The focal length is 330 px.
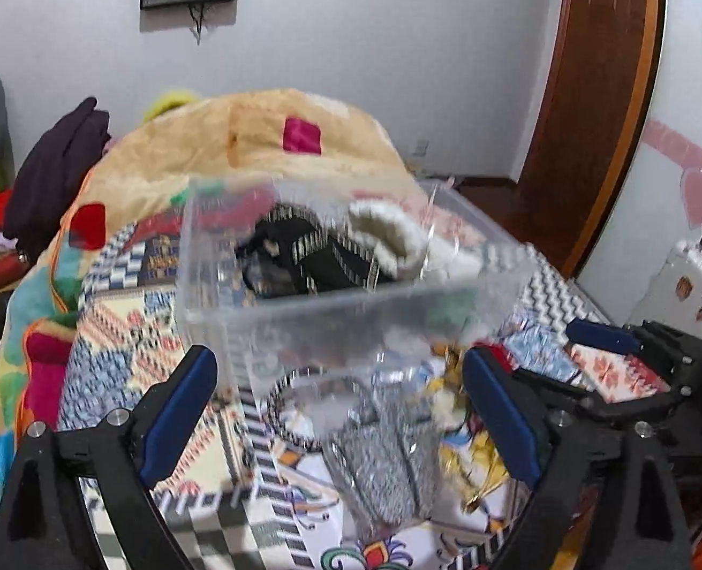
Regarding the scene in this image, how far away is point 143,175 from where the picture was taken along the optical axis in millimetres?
519

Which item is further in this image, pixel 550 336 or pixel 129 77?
pixel 129 77

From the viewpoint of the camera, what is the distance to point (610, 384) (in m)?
0.24

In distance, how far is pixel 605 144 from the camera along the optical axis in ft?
4.32

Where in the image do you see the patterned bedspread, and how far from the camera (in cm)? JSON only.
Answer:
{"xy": [137, 336], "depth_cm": 20.2}

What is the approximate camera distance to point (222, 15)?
3.008 feet

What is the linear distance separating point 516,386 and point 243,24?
1491mm

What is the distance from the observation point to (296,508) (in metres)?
0.14

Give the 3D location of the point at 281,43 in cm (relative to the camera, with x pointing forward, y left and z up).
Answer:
(109.8, 29.1, 101.9)

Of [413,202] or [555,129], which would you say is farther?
[555,129]

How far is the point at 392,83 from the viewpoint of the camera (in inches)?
54.84

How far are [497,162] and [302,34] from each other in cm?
152.1

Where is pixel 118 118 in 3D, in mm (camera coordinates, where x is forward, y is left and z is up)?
(1023, 1012, 704)

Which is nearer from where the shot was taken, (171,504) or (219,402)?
(171,504)

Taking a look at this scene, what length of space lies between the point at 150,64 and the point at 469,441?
1539 millimetres

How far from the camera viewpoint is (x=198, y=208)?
23.6 cm

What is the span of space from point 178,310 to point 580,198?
83.56 inches

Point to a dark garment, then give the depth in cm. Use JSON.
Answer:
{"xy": [297, 251], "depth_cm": 21.4}

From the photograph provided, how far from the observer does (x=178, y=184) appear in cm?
50.4
